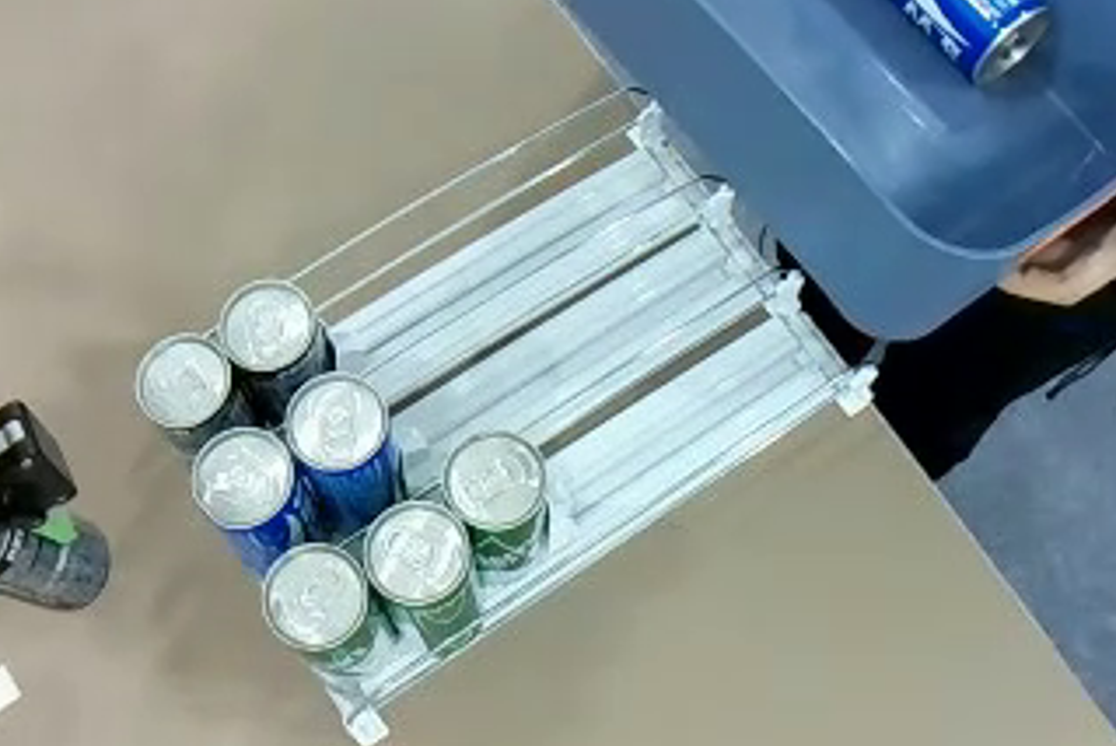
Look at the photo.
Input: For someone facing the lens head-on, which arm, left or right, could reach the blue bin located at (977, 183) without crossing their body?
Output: left
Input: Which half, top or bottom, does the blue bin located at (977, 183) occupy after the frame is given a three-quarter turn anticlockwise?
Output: bottom
